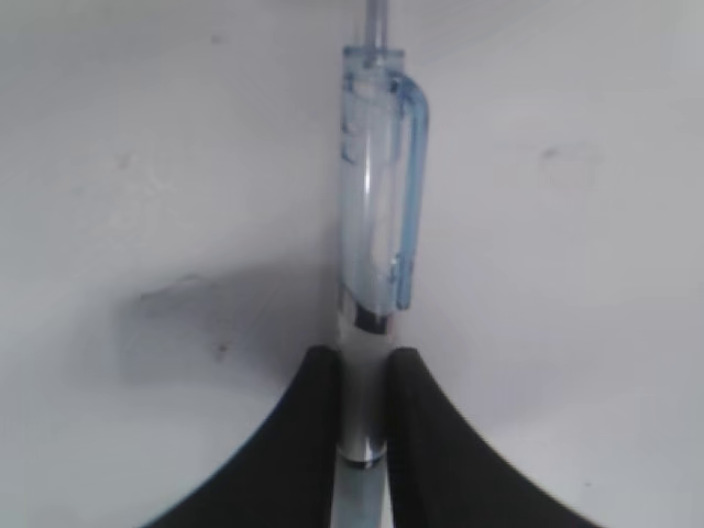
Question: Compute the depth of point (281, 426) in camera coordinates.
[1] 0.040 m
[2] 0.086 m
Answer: 2

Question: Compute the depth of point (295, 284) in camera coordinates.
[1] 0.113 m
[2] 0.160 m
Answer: 1

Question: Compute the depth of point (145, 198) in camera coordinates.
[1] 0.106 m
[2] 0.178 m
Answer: 1

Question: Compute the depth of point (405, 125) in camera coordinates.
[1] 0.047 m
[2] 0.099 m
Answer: 2

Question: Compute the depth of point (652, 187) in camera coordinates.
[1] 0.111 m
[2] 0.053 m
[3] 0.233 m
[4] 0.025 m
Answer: 1

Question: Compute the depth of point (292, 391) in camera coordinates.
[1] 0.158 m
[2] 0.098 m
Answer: 2

